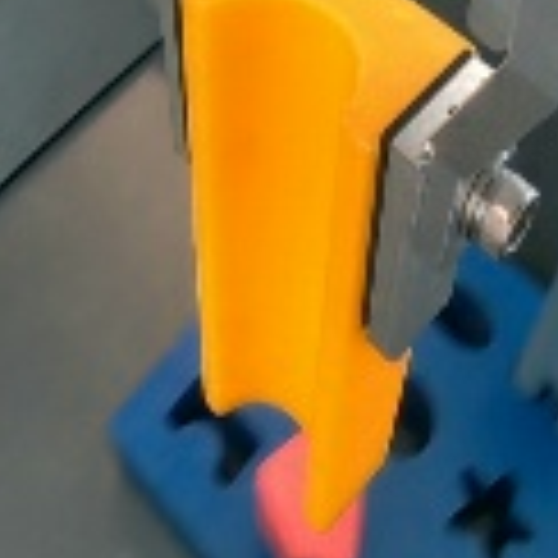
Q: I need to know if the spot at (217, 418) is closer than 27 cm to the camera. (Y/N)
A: N
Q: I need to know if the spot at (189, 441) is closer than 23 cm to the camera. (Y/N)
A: N
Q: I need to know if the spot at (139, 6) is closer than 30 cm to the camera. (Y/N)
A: N
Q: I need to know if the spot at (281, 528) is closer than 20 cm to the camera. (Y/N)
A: N
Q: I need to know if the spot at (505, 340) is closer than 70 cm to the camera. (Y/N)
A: Y
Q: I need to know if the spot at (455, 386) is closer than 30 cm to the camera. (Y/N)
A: N
